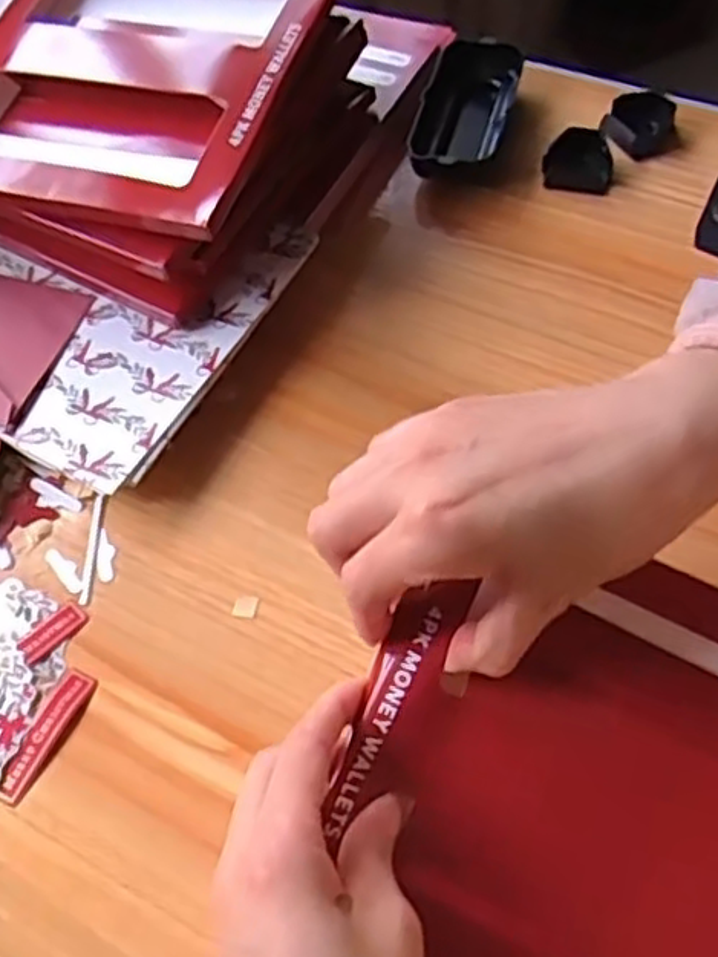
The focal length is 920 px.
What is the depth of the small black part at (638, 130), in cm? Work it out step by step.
Opposite edges: (599, 130), (676, 130)
Physical span ≈ 4.6 cm
Span in the image = 676 − 599 = 77 px
Distance = focal length × physical span / span in the image = 920 × 4.6 / 77 = 55.0 cm
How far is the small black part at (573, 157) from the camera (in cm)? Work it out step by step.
Opposite edges: (541, 162), (614, 162)
Physical span ≈ 4.2 cm
Span in the image = 614 − 541 = 73 px
Distance = focal length × physical span / span in the image = 920 × 4.2 / 73 = 52.9 cm
